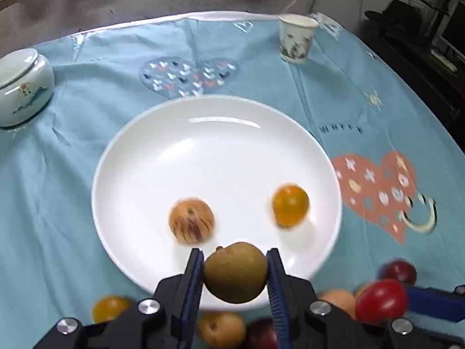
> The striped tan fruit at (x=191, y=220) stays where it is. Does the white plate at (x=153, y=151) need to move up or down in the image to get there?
Down.
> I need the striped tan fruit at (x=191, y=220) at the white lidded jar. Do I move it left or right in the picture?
Left.
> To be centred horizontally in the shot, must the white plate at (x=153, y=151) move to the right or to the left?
Right.
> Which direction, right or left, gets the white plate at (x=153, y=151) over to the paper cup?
Right.
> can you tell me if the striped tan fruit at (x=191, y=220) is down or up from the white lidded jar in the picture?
Down.
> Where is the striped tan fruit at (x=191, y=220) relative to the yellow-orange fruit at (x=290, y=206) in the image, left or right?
Left.
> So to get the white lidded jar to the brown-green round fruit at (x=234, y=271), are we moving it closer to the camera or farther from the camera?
Closer.
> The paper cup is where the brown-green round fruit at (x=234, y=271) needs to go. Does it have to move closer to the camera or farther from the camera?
Farther.
